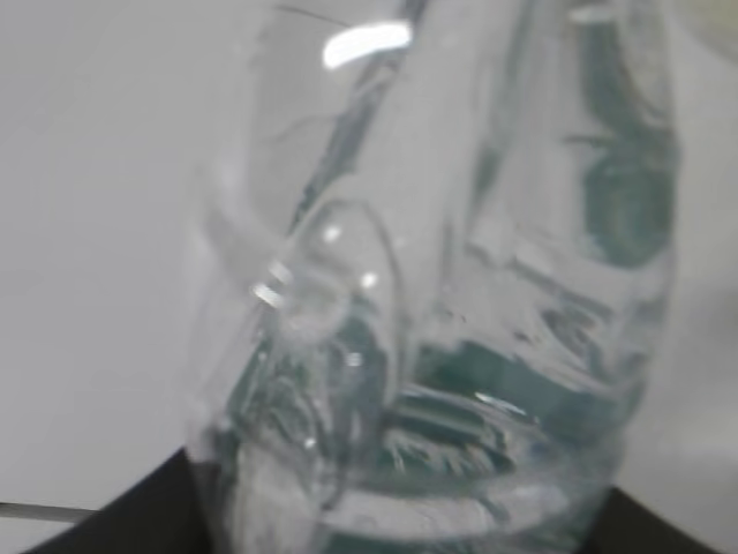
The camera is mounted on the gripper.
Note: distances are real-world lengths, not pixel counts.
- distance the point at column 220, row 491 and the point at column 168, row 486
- 0.007 m
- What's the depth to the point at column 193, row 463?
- 0.084 m
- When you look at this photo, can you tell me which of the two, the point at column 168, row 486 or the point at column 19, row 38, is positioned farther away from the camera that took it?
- the point at column 19, row 38
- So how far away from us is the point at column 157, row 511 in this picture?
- 0.072 m
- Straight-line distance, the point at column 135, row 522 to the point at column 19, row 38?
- 0.280 m
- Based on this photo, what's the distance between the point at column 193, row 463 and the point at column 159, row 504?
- 0.010 m
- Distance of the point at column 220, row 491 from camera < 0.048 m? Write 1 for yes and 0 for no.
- 0
